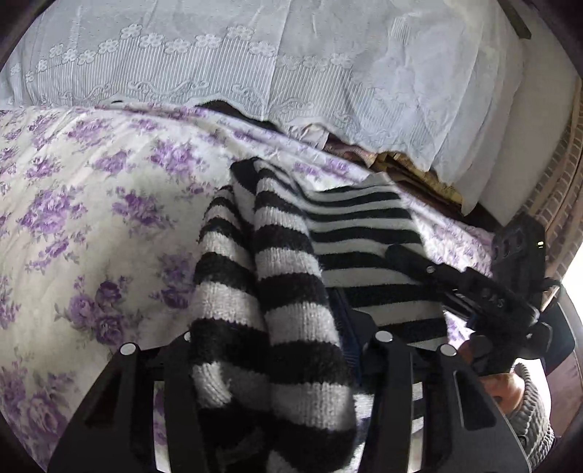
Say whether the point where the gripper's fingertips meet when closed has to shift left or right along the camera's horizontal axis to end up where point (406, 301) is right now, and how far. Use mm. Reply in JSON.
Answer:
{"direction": "right", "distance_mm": 81}

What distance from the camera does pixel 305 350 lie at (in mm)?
68

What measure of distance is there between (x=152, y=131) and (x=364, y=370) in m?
0.34

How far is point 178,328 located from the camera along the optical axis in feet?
0.41

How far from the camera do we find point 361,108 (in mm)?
419

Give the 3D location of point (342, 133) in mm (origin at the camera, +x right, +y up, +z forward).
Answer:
(123, 239, 461)

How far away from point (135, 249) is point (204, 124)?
268 millimetres

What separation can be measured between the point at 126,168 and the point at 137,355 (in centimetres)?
20.0

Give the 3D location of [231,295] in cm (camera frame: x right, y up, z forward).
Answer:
(-2.4, -2.4, 8.9)

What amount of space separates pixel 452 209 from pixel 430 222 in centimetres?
39.4

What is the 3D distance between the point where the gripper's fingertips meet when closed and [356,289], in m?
0.05

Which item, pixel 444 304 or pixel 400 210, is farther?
pixel 400 210

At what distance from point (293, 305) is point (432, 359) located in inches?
2.47

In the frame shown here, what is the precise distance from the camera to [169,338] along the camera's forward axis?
11.6 centimetres

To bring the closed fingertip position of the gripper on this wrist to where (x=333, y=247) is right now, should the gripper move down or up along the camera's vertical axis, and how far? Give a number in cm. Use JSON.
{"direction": "up", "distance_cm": 2.8}

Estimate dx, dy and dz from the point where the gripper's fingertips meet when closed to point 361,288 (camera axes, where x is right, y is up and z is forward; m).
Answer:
(0.049, 0.002, 0.011)

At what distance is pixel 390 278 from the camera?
0.15 m

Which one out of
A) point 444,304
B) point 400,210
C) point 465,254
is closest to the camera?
point 444,304

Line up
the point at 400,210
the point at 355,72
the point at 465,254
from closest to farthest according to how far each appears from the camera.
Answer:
the point at 400,210
the point at 355,72
the point at 465,254

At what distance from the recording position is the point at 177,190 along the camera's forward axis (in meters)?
0.21

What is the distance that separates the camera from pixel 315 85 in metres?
0.39

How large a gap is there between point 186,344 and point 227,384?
25mm

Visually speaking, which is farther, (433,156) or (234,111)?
(433,156)

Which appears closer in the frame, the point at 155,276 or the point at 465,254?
the point at 155,276

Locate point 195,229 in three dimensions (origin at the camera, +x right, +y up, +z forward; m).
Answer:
(-0.084, 0.009, 0.189)

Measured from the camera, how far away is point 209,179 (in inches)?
9.50

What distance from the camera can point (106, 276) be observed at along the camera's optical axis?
11.0 cm
